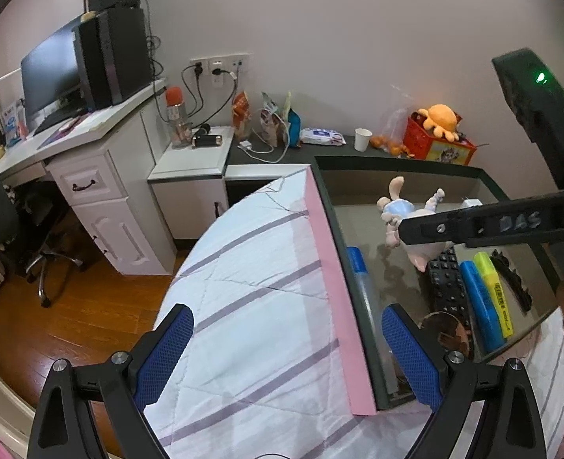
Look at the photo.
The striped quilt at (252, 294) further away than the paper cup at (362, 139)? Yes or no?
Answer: no
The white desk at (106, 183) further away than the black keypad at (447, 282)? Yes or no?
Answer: yes
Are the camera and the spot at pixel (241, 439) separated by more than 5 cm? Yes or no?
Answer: yes
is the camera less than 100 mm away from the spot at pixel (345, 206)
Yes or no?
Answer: no
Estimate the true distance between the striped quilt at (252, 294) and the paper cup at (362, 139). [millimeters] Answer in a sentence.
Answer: The 3D distance between the striped quilt at (252, 294) and the paper cup at (362, 139) comes to 956 mm.
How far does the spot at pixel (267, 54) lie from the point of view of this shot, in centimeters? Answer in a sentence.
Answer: The spot at pixel (267, 54) appears at a camera distance of 82.1 cm.
